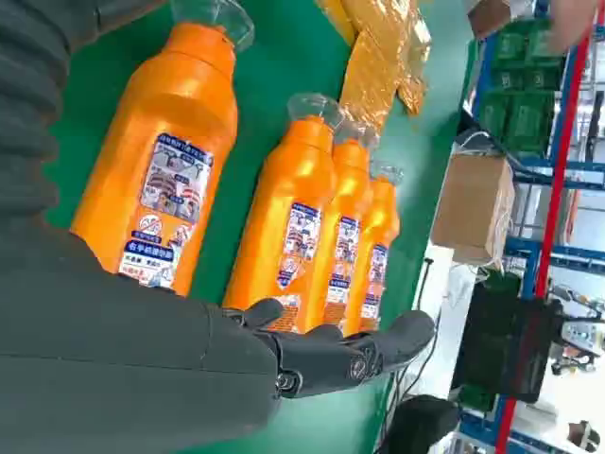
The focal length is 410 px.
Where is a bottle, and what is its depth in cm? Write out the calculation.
Position in the image: (150, 191)
Endpoints: (114, 120), (227, 154)
Size in pixels = √((227 - 114)² + (154 - 120)²) = 118 px
Real size ≈ 7.4 cm
Distance = focal length · real size / size in pixels = 410 · 7.4 / 118 = 25.7 cm
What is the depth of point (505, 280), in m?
2.401
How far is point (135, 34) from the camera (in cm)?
28.1
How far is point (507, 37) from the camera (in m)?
2.679
